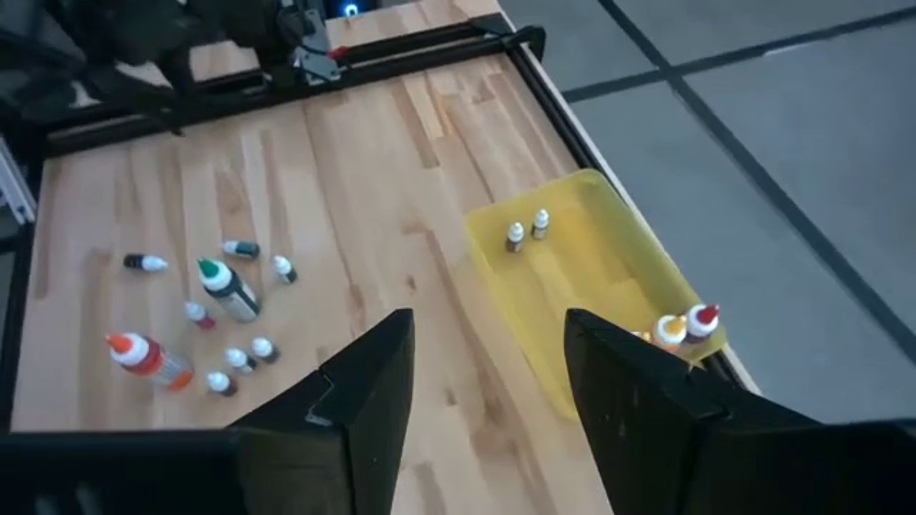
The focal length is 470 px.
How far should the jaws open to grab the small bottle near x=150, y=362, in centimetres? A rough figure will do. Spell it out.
three centimetres
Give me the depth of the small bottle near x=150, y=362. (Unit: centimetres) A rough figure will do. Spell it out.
forty-five centimetres
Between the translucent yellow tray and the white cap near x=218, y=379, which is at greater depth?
the translucent yellow tray
